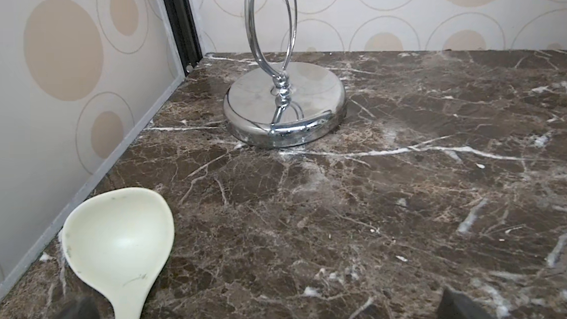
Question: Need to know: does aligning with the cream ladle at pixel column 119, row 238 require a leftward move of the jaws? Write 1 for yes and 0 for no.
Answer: 1

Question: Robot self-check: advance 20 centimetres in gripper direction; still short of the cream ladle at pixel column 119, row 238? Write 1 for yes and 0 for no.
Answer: 0

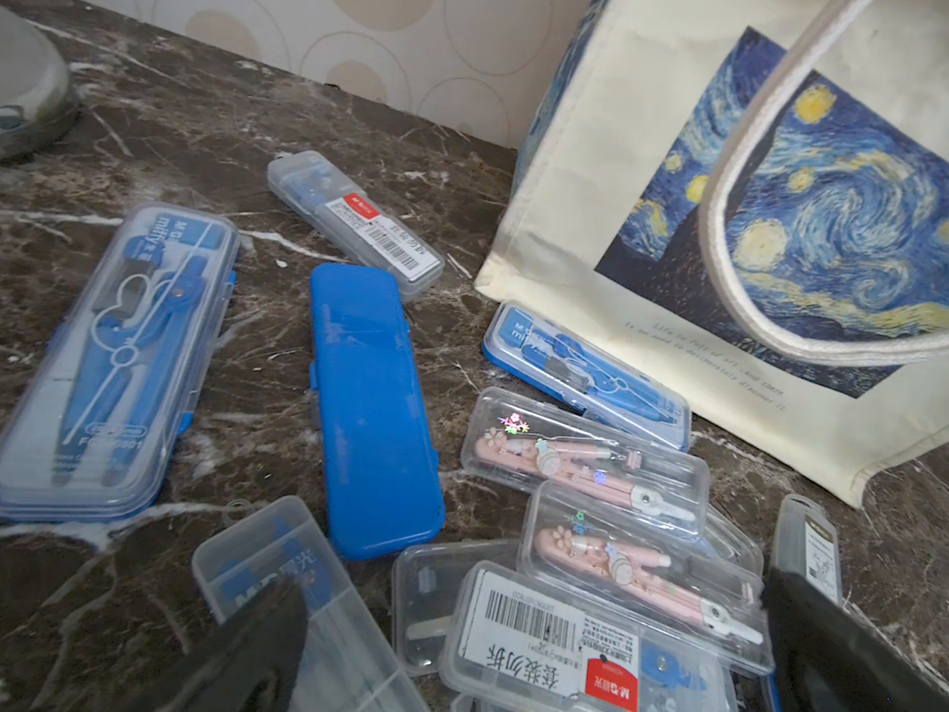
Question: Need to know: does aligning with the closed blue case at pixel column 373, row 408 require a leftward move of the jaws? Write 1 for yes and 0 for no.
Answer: 1

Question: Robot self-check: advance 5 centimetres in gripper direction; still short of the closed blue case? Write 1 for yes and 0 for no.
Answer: 1

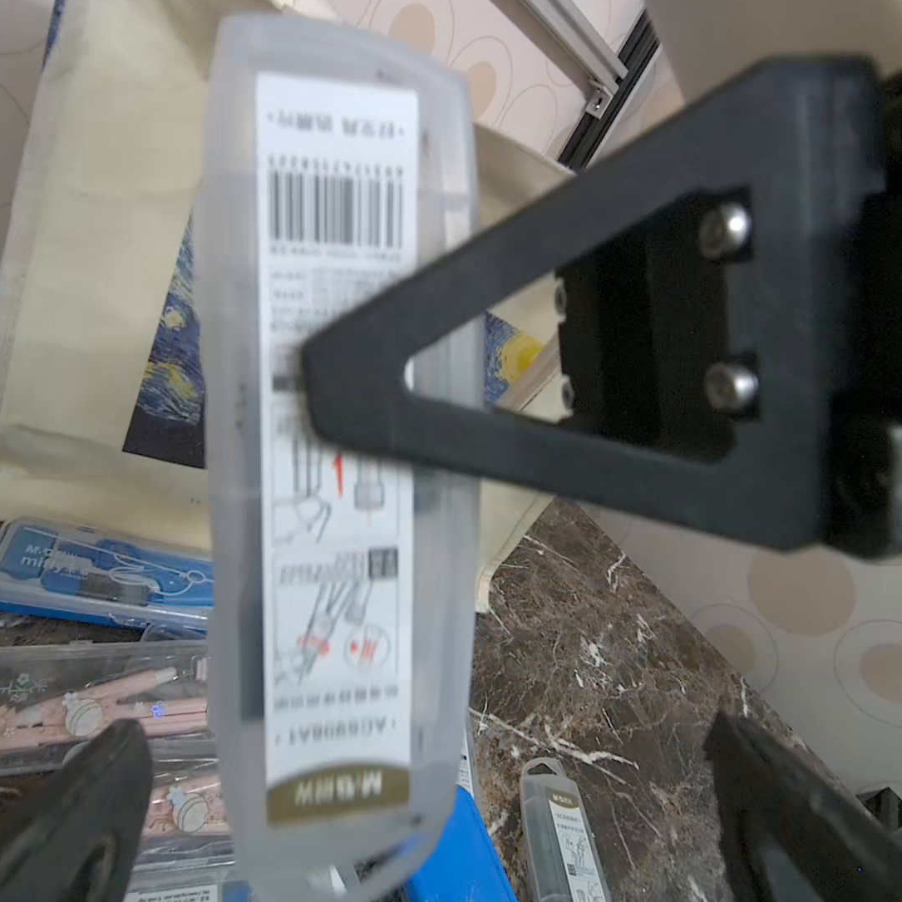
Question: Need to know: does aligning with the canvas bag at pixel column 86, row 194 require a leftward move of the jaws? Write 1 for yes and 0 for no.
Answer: 1

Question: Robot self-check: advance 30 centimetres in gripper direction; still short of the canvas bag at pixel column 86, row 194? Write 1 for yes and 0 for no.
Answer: 0

